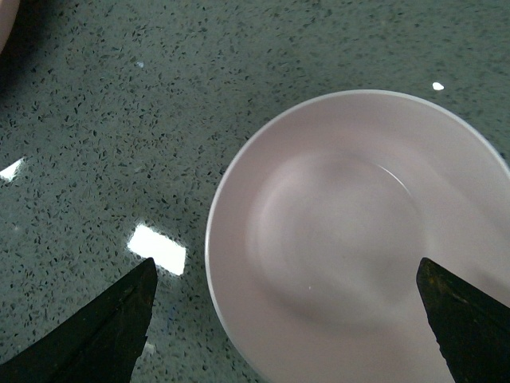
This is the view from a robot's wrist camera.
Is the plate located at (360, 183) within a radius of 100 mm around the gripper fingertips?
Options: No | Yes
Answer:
Yes
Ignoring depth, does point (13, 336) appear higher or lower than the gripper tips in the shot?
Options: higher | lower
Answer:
lower
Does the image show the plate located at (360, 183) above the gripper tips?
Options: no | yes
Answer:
yes
